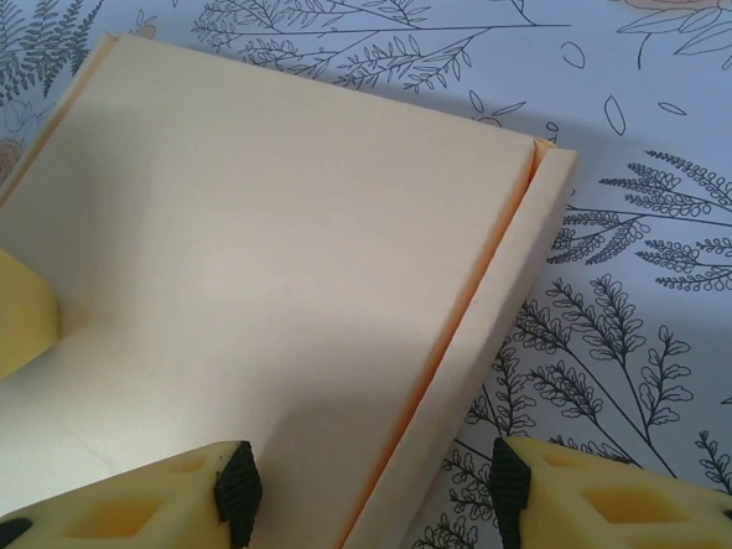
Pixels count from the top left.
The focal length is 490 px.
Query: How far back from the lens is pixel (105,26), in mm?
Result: Around 237 mm.
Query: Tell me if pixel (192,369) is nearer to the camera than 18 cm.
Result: Yes.
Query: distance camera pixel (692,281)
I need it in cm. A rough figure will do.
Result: Around 11 cm.
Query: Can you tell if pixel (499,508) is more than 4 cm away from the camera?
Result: Yes.
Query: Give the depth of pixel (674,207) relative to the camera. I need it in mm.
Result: Around 120 mm.
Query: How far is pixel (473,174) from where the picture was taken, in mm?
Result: Around 103 mm.
